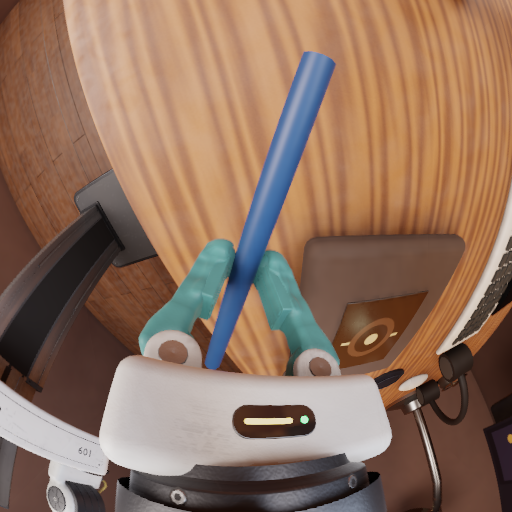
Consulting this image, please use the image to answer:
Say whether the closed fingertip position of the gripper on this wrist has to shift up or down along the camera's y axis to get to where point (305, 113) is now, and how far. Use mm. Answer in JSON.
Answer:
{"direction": "up", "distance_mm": 55}

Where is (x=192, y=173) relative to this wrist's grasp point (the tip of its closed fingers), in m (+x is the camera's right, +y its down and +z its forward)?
(-0.053, -0.080, 0.067)

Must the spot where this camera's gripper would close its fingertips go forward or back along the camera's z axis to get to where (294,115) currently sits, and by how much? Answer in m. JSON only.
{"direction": "back", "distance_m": 0.055}

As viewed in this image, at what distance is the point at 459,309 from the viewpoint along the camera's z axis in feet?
1.194

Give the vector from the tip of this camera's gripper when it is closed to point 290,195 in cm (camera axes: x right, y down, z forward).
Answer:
(4.1, -6.2, 8.5)

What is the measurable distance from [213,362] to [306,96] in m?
0.185

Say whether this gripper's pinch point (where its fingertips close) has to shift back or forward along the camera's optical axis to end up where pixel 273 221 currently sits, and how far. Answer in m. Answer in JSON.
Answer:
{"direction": "back", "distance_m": 0.028}

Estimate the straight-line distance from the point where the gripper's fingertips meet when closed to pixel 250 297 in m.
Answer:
0.172

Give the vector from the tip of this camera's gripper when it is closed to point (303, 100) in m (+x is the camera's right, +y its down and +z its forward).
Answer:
(0.024, -0.059, -0.058)

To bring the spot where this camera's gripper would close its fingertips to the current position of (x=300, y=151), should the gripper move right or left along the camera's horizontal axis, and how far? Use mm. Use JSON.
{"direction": "right", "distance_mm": 24}

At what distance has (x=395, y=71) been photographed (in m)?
0.127

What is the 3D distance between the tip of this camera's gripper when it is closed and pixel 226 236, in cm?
11.4

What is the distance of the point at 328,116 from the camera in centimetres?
16.2

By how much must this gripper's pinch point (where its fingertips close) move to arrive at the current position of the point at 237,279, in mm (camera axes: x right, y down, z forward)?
(-3, 9, -10)

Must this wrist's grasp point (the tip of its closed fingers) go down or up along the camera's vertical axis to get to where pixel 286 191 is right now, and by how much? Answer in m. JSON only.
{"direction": "up", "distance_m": 0.030}

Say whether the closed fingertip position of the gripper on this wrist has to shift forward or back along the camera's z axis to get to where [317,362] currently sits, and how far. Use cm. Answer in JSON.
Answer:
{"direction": "back", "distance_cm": 5.3}

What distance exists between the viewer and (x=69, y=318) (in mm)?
470

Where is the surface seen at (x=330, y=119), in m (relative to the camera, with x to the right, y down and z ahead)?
(0.067, -0.123, 0.164)
